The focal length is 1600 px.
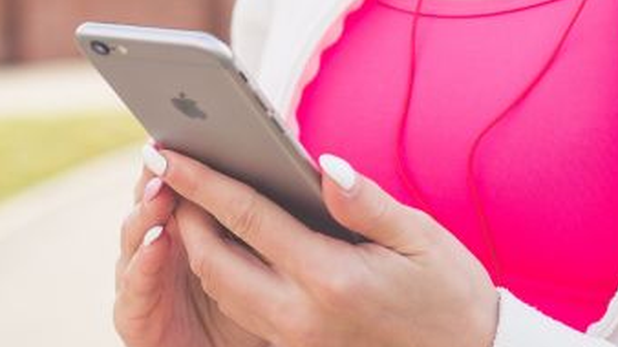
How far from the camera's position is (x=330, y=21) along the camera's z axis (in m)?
1.63

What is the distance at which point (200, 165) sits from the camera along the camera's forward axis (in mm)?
1319

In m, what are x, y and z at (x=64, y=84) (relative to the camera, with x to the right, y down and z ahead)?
(-2.39, -0.87, 15.72)

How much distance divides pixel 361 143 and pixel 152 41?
1.20 feet

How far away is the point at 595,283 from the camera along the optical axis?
4.74 ft

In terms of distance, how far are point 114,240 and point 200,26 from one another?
10295 mm

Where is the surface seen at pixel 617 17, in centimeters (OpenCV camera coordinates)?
(28, -14, 146)

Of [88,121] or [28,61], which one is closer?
[88,121]

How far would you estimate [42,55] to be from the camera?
58.4 ft

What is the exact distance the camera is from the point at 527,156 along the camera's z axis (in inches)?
56.8

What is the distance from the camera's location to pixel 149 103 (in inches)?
54.1

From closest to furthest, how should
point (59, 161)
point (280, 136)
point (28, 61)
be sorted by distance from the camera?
1. point (280, 136)
2. point (59, 161)
3. point (28, 61)

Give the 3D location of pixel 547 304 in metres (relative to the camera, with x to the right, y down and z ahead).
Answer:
(0.22, 0.12, 1.47)

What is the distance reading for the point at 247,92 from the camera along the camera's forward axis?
121 cm

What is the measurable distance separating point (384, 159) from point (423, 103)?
0.23 ft

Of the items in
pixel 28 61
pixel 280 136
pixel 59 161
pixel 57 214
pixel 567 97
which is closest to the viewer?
pixel 280 136

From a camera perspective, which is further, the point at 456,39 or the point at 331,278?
the point at 456,39

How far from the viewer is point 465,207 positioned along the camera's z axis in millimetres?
1488

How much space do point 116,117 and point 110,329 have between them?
21.5ft

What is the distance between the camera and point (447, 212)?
150 centimetres

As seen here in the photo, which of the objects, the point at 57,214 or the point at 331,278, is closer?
the point at 331,278

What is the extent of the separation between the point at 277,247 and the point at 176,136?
18 centimetres

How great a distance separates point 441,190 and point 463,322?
0.87ft
